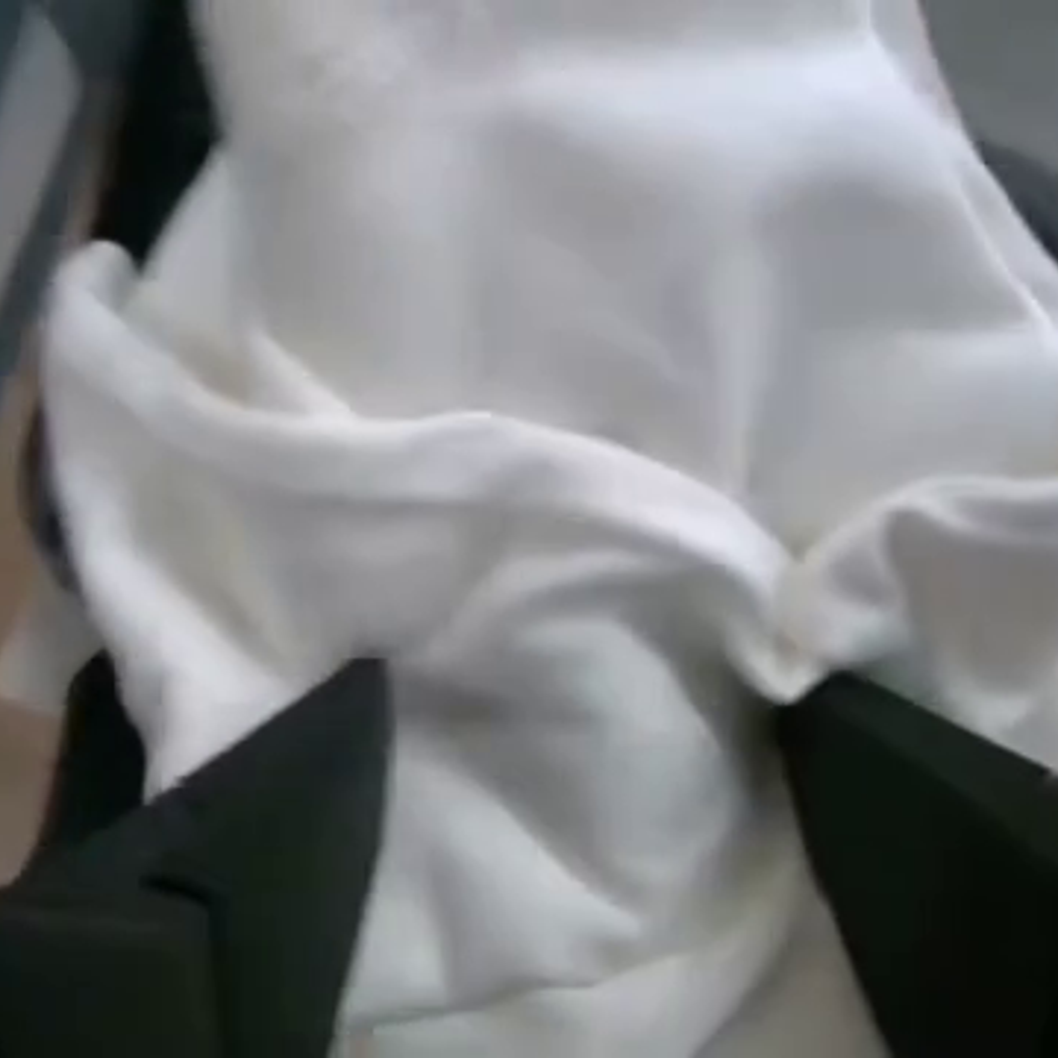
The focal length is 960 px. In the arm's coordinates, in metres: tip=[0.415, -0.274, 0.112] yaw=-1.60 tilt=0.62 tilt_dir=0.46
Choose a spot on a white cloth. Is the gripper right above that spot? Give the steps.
White cloth: pixel (551, 559)
Where the gripper would land: (602, 694)
Gap right in the image ≈ -0.001 m
Gap up in the image ≈ 0.014 m
Image right, in the arm's axes = (cos(yaw), sin(yaw)) = (cos(-1.60), sin(-1.60)) = (-0.029, -1.000)
Image up, in the arm's axes = (-sin(yaw), cos(yaw)) = (1.000, -0.029)
Move = gap right · image right + gap up · image up = -0.001 · (-0.029, -1.000) + 0.014 · (1.000, -0.029) = (0.014, 0.001) m
New position = tip + move = (0.415, -0.274) + (0.014, 0.001) = (0.429, -0.273) m
Length of the move = √(0.014² + 0.001²) = 0.014 m
Lined up (within 0.02 m)? 0.014 < 0.02, so yes
